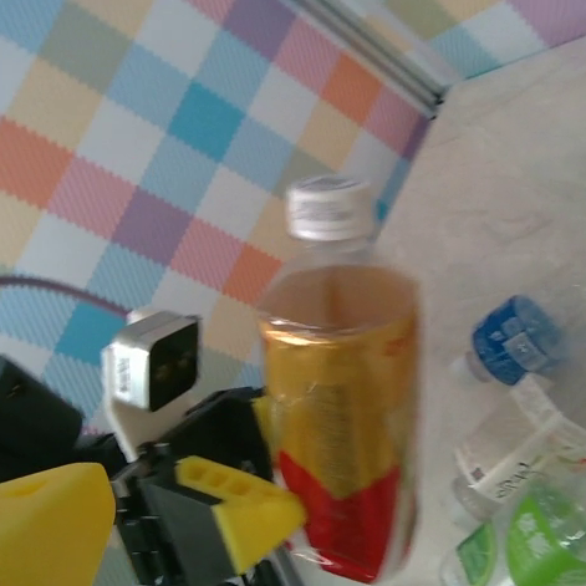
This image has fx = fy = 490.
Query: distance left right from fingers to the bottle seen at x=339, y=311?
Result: 0.4cm to the left
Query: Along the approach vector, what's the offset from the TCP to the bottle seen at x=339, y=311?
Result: Roughly 8.7cm
